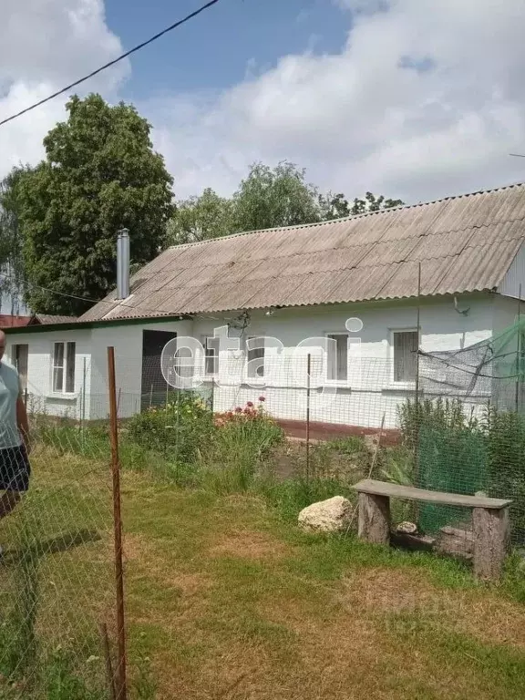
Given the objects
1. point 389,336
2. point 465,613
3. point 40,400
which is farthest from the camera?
point 40,400

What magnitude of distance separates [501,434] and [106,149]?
2023 cm

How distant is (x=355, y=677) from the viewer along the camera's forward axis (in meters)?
3.36

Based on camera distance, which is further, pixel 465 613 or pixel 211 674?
pixel 465 613

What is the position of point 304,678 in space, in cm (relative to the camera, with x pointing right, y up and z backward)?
(23, -178, -335)

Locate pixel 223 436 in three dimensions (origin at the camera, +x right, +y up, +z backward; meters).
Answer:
(-0.53, -1.18, -8.49)

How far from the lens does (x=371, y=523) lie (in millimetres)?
5430

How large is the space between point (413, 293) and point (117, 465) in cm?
919

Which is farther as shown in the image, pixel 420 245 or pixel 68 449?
pixel 420 245

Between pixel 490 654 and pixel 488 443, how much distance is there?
2362 mm

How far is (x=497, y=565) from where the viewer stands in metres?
4.63

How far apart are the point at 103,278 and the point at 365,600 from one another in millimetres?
20519

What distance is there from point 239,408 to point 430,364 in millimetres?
4016

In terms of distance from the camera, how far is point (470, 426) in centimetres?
598

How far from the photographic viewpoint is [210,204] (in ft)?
115

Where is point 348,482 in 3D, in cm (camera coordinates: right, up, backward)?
(95, -146, -681)

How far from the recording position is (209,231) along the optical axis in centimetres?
3459

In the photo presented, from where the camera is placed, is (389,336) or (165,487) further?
(389,336)

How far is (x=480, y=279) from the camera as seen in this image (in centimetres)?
1034

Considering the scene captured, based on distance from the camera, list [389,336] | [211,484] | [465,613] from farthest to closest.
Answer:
[389,336] > [211,484] > [465,613]

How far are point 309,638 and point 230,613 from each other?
60cm

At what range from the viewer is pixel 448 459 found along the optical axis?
5.88 m

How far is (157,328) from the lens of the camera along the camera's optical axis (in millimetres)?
15148
